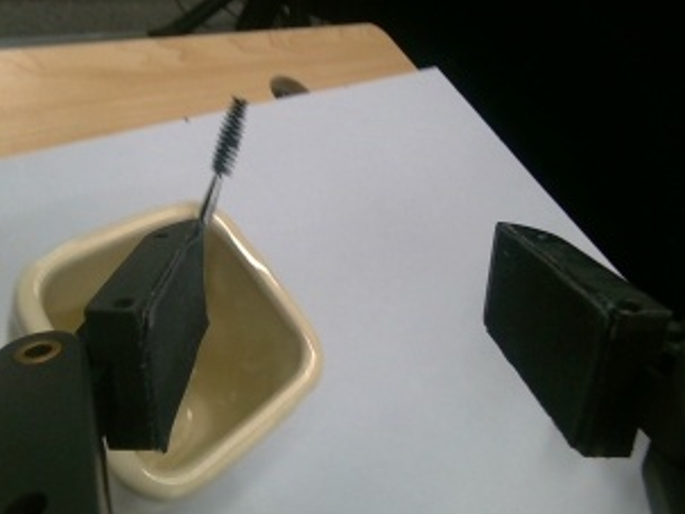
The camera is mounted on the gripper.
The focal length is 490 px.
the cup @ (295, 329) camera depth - 17 cm.
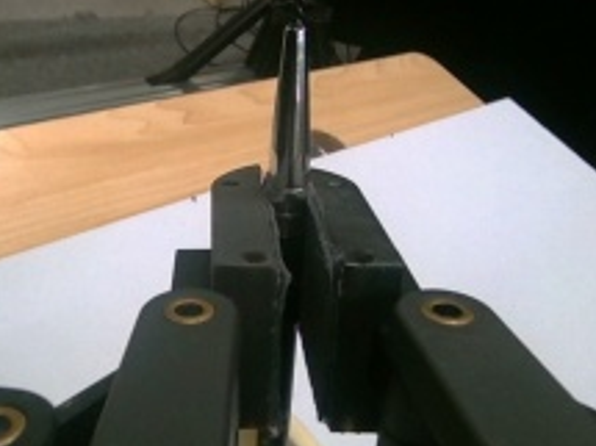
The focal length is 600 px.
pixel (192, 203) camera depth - 34 cm.
